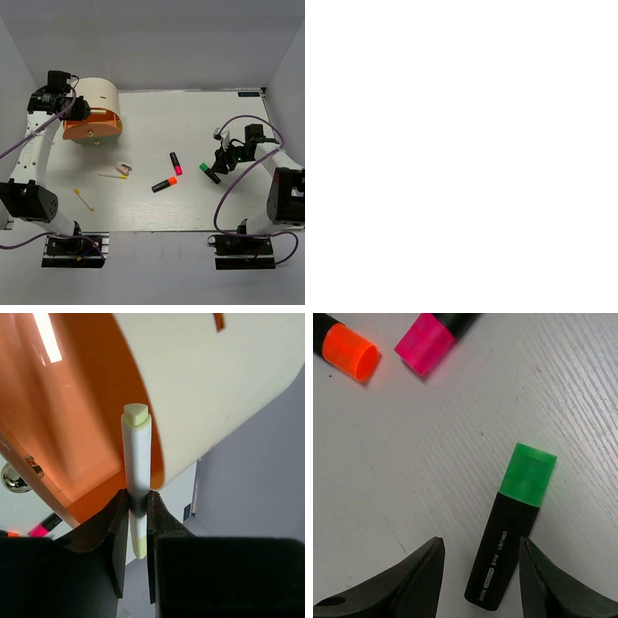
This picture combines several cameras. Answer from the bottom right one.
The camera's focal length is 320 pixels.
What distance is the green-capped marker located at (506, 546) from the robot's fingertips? approx 46 millimetres
